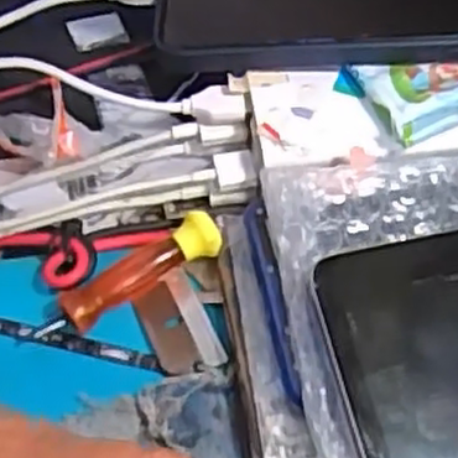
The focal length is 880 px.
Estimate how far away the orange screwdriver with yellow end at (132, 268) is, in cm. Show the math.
Edges: (37, 337), (216, 223)
Actual size ≈ 6.9 cm
Size in pixels = sqrt((216 - 37)^2 + (337 - 223)^2) = 212 px
Depth = focal length * actual size / size in pixels = 880 * 6.9 / 212 = 28.6 cm
